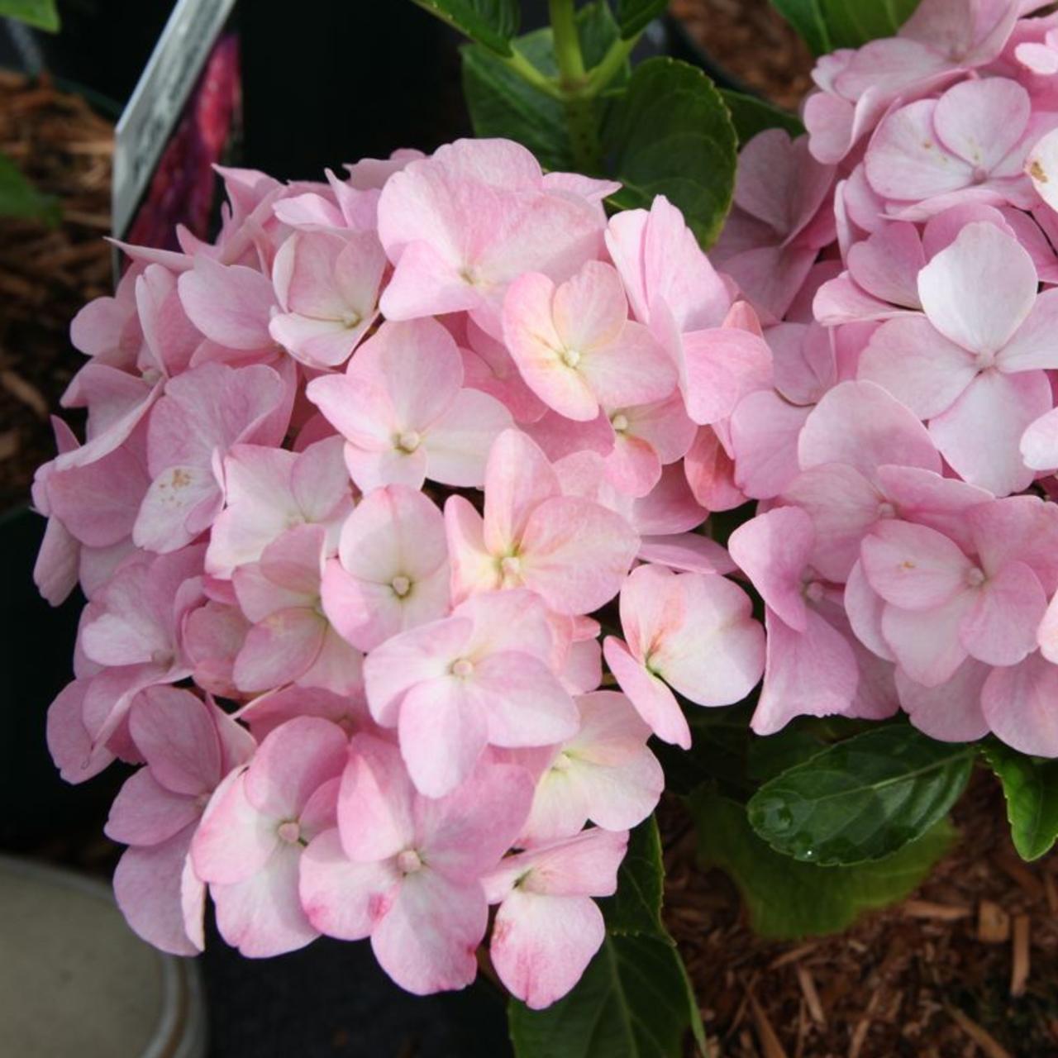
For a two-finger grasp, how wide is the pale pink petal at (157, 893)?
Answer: 20 millimeters
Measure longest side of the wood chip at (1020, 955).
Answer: 20 millimeters
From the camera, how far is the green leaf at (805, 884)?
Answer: 522 millimeters
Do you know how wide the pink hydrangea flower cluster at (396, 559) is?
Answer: 157 millimeters
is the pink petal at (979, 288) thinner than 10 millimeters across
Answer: no
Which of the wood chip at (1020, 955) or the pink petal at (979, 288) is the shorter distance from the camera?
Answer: the pink petal
